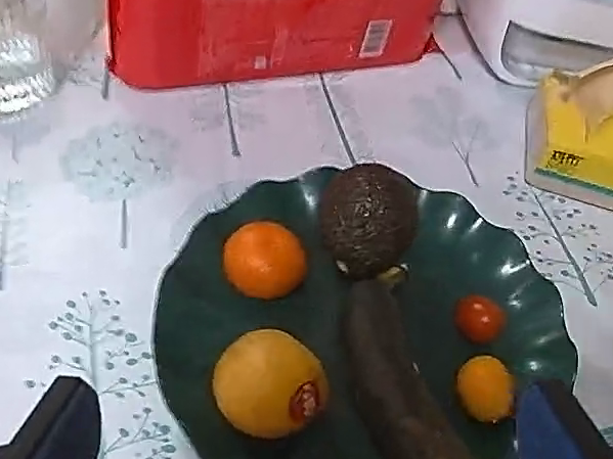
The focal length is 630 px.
The yellow tissue pack at pixel column 603, row 131 has a depth from the camera of 17.3in.
The real-world width of the dark rough-skinned avocado at pixel column 369, row 204 is close to 2.3in.
The range from the camera to the dark rough-skinned avocado at pixel column 369, row 204 is 14.4in.
A string stretched from the yellow tissue pack at pixel column 603, row 131 to the dark rough-skinned avocado at pixel column 369, row 204 would measure 8.4in.
